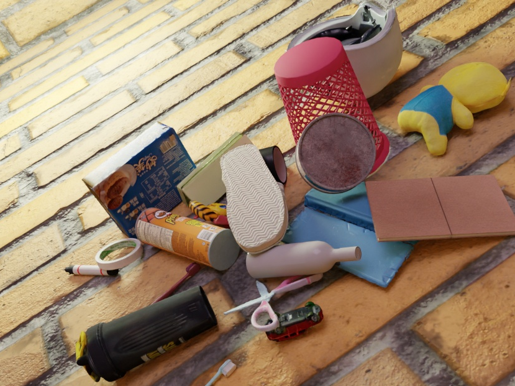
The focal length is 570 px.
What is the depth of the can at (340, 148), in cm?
95.7
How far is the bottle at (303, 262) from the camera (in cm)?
90.8
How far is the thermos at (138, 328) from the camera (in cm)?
91.6
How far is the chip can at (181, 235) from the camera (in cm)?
106.9
